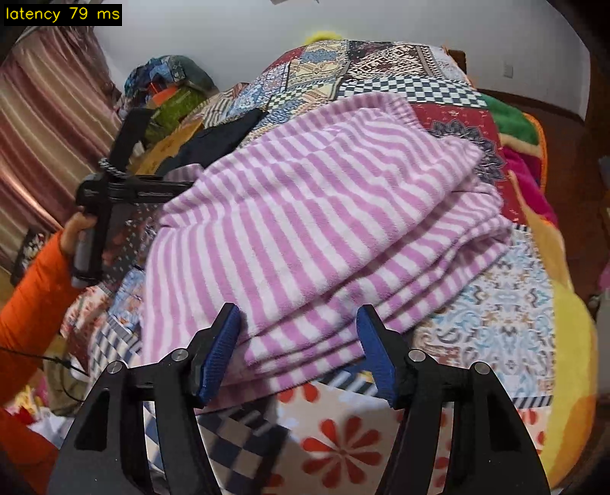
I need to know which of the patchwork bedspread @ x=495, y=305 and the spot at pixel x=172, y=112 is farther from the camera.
the spot at pixel x=172, y=112
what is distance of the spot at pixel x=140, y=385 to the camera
6.0 cm
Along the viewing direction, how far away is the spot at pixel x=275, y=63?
63.1 cm
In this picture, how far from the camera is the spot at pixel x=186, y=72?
120.6 cm
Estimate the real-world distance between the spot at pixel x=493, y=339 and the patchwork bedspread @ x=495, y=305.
2.4 cm
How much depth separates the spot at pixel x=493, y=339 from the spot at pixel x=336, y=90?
26.0 cm
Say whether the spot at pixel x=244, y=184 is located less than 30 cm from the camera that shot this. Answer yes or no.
yes
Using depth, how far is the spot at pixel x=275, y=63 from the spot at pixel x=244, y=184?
77.7 cm
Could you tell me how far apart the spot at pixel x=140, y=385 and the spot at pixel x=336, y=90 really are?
47.6 cm
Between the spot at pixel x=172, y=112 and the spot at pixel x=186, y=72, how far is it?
34.2 cm
